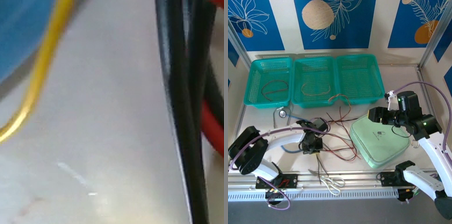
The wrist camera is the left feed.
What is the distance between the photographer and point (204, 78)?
0.220 ft

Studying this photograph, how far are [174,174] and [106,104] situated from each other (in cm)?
1.9

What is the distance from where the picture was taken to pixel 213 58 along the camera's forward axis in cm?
6.8

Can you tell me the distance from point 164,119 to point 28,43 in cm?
2.5

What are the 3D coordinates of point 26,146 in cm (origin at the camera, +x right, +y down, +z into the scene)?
(-1.4, 0.6, 8.3)

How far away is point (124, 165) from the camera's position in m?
0.08

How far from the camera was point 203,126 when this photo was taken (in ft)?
0.24

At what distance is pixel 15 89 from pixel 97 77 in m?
0.01

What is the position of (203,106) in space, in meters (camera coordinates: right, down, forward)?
(0.014, -0.001, 0.071)

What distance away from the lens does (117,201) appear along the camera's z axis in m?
0.09

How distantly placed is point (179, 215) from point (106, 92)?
3.1cm

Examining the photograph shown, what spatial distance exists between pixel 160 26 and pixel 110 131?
0.03m

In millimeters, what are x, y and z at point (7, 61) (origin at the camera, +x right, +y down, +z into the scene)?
(-14, -7, 68)

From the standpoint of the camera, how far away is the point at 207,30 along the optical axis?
0.06 metres

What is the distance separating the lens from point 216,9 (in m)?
0.06

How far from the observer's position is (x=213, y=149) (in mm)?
81

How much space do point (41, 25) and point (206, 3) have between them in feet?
0.07

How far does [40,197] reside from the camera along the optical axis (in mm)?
89
